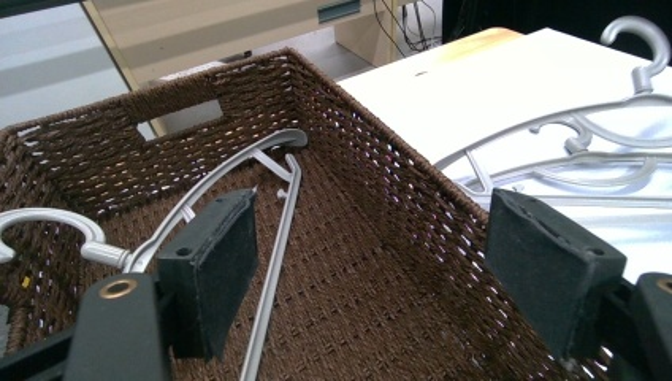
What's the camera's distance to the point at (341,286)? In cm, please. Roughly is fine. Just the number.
28
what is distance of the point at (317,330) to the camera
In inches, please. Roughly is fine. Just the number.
10
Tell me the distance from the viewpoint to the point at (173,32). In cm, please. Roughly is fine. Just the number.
124
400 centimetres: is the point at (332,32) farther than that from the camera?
No
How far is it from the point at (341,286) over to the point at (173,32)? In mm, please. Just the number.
1309
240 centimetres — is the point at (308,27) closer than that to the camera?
Yes
